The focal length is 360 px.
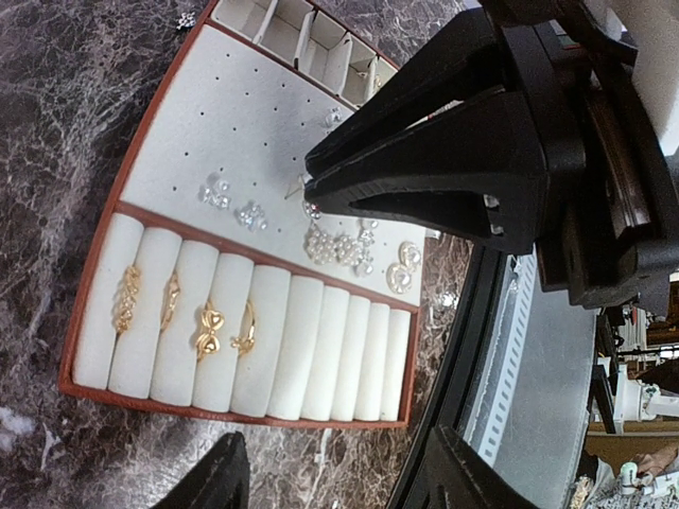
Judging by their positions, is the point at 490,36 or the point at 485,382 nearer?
the point at 490,36

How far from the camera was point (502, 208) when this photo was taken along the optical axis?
3.41 inches

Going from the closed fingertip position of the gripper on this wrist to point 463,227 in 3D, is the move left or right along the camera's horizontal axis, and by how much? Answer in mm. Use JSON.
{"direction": "right", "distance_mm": 42}

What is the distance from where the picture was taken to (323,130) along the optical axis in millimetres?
161

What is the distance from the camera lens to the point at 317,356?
5.61 inches

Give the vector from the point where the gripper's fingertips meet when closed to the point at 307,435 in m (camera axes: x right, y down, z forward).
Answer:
(-0.013, 0.031, 0.065)

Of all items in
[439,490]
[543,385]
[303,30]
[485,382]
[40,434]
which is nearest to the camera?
[439,490]

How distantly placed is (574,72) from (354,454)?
189 millimetres

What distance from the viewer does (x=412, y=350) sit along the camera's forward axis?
0.181 m

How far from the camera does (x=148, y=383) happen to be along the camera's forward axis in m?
0.100

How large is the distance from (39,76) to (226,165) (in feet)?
0.299

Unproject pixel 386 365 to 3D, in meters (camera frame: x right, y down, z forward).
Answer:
(0.027, 0.052, 0.168)

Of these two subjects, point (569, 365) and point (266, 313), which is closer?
point (266, 313)

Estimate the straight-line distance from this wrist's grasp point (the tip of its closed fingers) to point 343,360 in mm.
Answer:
60

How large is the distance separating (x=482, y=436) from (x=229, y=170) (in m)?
0.268

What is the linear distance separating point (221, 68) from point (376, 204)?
0.085 meters

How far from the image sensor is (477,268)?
0.280 m

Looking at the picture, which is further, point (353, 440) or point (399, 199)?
point (353, 440)

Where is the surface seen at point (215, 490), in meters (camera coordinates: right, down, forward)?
(-0.023, 0.048, 0.061)

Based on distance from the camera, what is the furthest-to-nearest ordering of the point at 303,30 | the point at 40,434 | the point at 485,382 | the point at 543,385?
the point at 543,385 → the point at 485,382 → the point at 303,30 → the point at 40,434

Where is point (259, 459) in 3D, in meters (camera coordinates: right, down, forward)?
(-0.031, 0.089, 0.140)

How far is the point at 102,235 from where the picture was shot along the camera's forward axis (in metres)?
0.097

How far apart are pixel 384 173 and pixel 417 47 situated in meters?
0.258

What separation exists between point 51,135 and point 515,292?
0.361 m

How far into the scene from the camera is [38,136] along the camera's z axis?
10.1cm

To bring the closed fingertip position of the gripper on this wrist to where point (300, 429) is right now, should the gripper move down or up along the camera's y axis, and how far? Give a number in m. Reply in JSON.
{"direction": "down", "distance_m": 0.027}

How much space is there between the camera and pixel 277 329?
132mm
